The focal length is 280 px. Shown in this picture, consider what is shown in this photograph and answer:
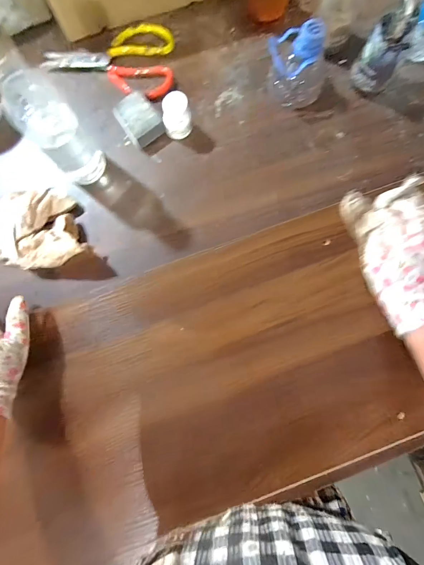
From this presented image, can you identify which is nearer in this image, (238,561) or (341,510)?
(238,561)

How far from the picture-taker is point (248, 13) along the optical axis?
0.445m

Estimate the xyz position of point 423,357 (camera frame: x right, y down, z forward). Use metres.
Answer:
(0.256, 0.091, 0.337)

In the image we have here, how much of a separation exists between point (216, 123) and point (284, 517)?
1.641 ft

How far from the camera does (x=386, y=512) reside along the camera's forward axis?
1.039 metres

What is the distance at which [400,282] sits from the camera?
35.4cm

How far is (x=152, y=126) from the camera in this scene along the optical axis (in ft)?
1.371

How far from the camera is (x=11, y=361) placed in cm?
33.4

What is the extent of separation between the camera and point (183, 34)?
1.527 feet

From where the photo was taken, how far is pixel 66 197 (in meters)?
0.403

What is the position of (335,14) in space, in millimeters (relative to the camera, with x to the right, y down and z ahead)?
(178, -386, 402)

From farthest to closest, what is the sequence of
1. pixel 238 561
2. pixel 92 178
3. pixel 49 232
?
1. pixel 92 178
2. pixel 49 232
3. pixel 238 561

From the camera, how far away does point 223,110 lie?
1.454 ft

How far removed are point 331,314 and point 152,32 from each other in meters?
0.520

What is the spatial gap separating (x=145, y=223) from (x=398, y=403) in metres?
0.444

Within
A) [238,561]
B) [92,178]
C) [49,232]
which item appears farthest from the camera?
[92,178]

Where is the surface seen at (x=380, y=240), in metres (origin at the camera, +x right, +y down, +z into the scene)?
(0.227, -0.056, 0.376)

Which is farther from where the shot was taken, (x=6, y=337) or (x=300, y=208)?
(x=300, y=208)

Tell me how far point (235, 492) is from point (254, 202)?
16.16 inches

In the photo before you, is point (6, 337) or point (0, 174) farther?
point (0, 174)

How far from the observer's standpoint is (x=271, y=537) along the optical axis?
219 mm

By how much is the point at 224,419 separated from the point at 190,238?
27.1cm

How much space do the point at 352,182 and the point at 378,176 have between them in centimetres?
3.7
